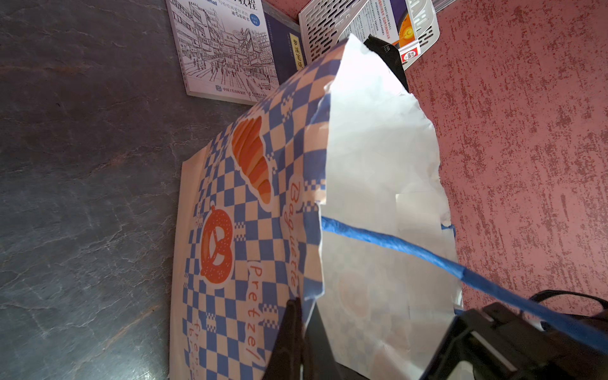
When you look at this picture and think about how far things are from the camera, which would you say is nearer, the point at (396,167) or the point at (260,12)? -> Should be the point at (396,167).
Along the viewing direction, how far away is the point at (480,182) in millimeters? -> Approximately 639 millimeters.
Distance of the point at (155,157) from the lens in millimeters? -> Looks like 277 millimeters.
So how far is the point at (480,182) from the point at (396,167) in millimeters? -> approx 598 millimeters
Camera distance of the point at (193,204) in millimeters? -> It's 234 millimeters away.
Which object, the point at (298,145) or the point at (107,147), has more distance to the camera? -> The point at (107,147) is farther.
